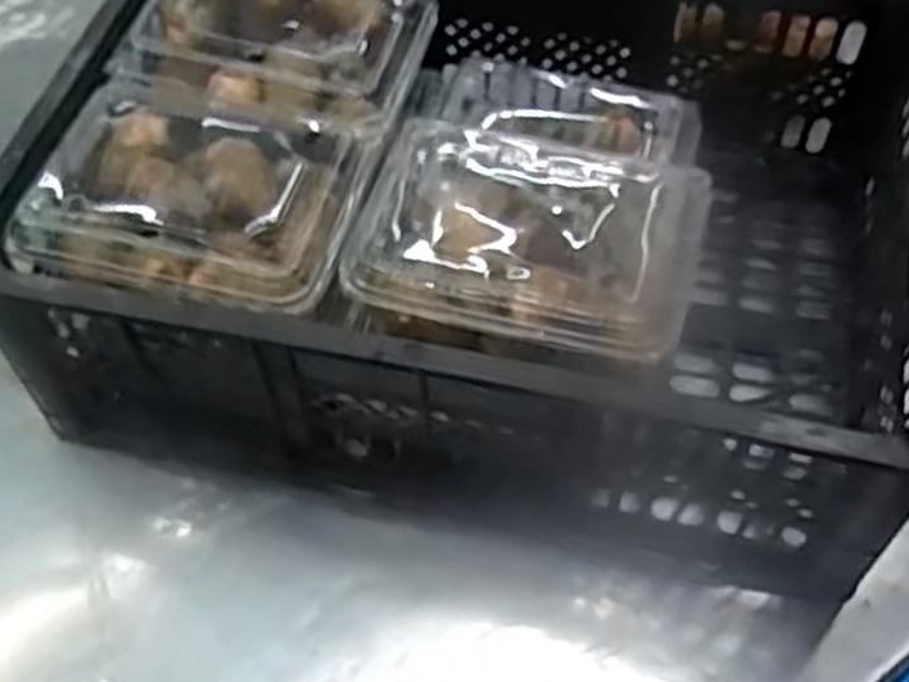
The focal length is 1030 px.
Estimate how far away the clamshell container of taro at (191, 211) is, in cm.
56.3
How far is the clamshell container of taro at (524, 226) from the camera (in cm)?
54.5
